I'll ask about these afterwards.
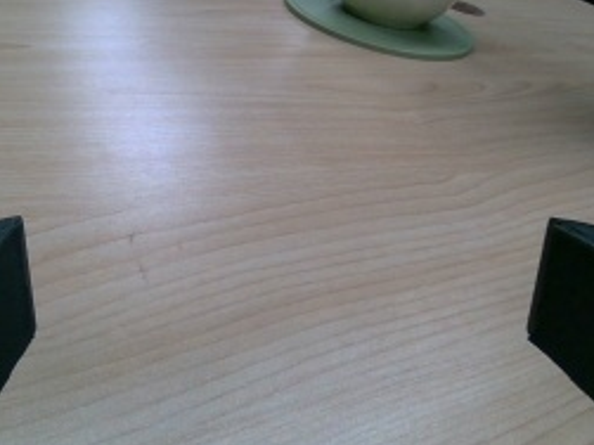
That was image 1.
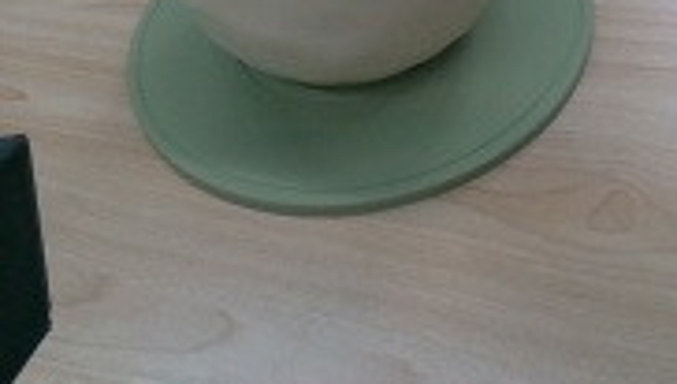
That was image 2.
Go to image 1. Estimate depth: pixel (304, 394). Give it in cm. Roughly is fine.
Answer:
15
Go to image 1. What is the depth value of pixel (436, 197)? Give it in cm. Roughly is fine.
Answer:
24
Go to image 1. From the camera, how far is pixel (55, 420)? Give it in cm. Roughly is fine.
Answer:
12
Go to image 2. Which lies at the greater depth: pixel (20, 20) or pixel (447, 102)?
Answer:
pixel (20, 20)
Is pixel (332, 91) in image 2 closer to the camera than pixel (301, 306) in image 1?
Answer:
No
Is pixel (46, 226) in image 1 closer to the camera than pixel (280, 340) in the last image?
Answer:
Yes
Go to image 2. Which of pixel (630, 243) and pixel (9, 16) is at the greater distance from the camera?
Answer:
pixel (9, 16)
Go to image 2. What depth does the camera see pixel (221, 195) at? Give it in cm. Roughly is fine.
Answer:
24
